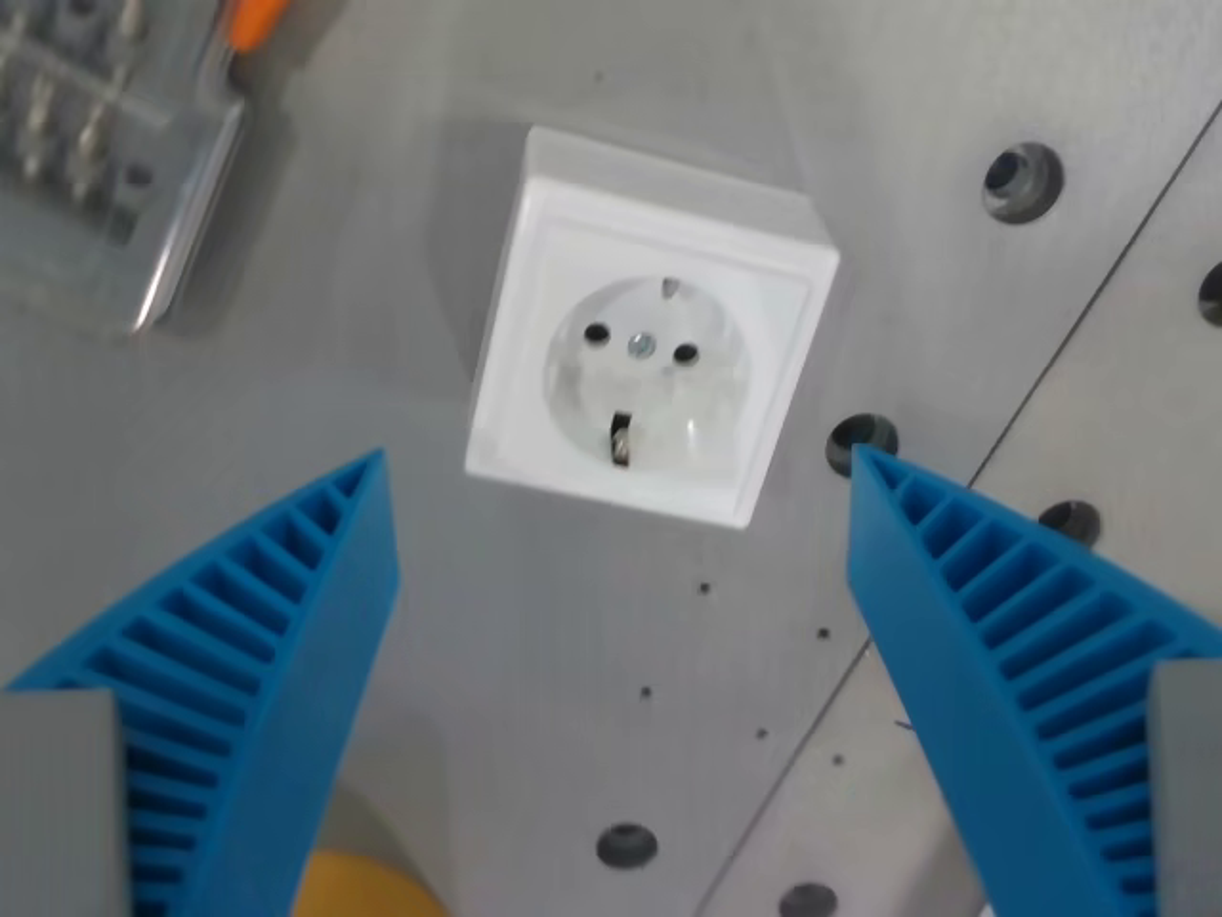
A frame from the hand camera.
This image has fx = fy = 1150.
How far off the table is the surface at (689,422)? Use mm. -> It's 43 mm up.
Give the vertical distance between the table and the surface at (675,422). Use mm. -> It's 41 mm up.
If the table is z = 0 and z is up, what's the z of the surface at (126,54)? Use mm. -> It's 17 mm up.
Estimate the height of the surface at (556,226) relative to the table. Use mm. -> Its height is 49 mm.
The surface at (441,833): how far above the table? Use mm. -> Its height is 0 mm.
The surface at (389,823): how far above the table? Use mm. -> It's 0 mm up.
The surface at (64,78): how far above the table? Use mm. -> It's 17 mm up.
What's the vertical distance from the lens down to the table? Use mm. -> It's 258 mm up.
